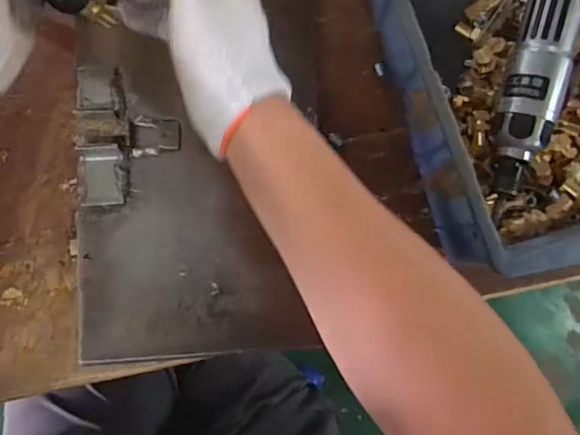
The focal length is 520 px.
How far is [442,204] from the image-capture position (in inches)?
15.03

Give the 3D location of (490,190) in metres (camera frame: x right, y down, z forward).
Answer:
(0.142, -0.021, 0.377)

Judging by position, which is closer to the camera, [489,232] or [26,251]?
[489,232]

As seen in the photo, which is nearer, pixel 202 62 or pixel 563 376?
pixel 202 62

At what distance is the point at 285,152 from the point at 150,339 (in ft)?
0.53

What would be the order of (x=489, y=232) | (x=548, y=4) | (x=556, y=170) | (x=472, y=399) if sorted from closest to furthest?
(x=472, y=399) < (x=489, y=232) < (x=548, y=4) < (x=556, y=170)

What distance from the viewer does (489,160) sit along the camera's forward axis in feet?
1.24

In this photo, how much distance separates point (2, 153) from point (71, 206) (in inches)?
2.56

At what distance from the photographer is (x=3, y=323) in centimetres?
35.0

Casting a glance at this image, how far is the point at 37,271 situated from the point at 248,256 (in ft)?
0.49

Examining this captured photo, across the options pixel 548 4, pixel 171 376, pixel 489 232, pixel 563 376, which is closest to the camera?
pixel 489 232

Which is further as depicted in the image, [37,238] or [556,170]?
[556,170]

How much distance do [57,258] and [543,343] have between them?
1.15m

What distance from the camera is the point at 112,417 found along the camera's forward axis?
17.65 inches

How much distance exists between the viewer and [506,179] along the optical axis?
0.37m

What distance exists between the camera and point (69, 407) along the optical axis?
0.45 metres

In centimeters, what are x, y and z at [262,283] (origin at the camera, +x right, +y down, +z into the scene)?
(-2.0, 4.4, 35.8)

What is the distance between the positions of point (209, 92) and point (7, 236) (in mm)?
189

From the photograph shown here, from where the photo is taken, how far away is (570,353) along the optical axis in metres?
1.19

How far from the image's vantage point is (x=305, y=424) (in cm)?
55.4

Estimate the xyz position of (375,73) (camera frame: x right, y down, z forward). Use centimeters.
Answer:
(6.7, -11.6, 40.8)

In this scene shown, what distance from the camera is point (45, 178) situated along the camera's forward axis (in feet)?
1.19

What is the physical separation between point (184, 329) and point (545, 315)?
1054 mm
